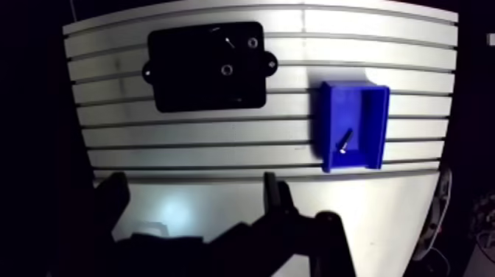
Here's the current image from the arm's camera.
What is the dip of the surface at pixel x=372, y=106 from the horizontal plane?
82°.

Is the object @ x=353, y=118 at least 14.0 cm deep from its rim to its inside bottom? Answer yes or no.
No.

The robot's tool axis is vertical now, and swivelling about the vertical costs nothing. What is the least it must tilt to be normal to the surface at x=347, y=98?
1°.

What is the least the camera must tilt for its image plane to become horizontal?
22°.

